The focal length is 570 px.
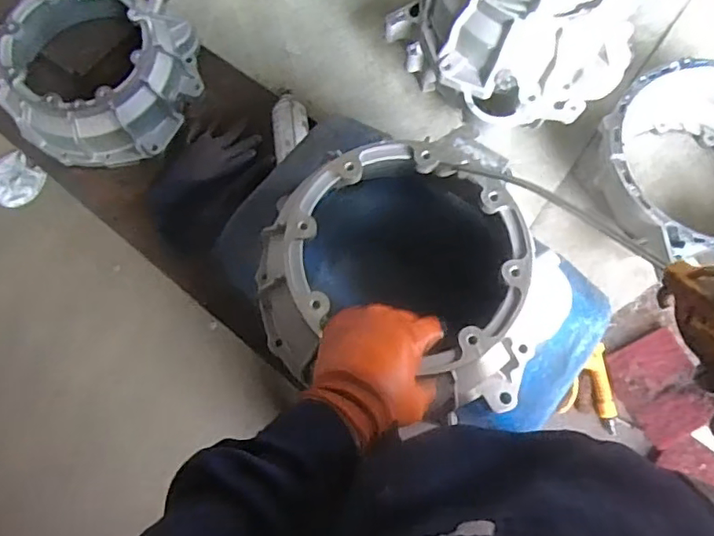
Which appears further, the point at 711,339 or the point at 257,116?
the point at 257,116

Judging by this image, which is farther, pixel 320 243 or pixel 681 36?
pixel 681 36

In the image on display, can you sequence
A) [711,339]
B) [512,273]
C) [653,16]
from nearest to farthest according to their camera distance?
[711,339] < [512,273] < [653,16]

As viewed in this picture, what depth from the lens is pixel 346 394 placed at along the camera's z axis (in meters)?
0.463

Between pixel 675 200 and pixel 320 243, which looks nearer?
pixel 320 243

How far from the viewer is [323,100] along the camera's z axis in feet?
3.299

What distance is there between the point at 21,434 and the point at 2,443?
37mm

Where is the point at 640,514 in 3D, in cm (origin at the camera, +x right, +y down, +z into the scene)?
(11.2, 9.7, 23.5)

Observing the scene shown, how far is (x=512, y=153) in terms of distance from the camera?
101.9 centimetres

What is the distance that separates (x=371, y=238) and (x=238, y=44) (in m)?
0.523

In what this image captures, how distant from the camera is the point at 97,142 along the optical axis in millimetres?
916

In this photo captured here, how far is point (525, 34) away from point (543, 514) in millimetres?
732

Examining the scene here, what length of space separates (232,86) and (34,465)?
91.9 centimetres

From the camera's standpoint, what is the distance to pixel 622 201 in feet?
2.923

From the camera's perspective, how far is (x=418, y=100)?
102.4 cm

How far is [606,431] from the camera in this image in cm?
87.1

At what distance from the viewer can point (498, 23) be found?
2.651ft

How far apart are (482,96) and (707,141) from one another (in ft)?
1.428

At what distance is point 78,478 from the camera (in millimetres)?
1281

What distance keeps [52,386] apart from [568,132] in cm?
113.4

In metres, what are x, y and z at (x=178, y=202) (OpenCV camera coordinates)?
(-0.273, -0.101, 0.852)

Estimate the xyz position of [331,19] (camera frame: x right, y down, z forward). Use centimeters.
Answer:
(-4.9, -47.1, 106.1)

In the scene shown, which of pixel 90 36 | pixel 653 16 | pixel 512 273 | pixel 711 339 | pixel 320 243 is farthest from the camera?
pixel 653 16
